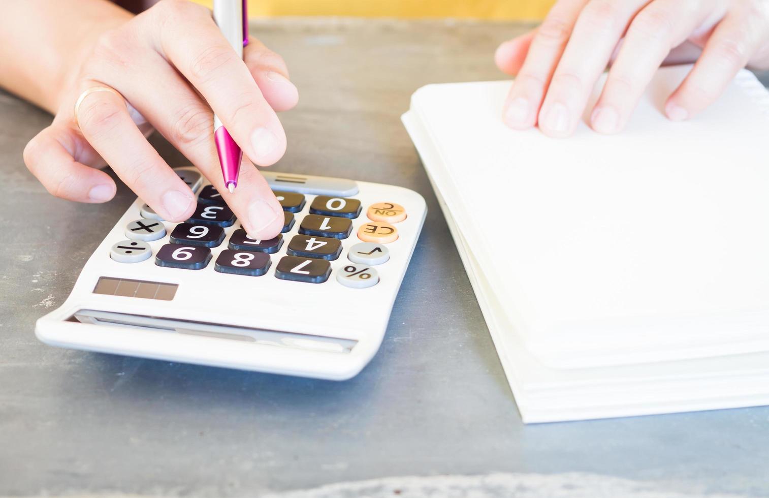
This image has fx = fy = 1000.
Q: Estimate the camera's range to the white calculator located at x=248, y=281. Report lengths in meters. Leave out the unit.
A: 0.364
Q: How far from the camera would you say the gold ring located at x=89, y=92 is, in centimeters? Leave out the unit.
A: 41.2
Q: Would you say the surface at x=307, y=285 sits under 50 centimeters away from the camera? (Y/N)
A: Y
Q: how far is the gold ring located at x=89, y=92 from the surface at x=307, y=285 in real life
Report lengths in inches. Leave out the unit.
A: 5.2
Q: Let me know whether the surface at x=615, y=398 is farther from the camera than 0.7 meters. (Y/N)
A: N
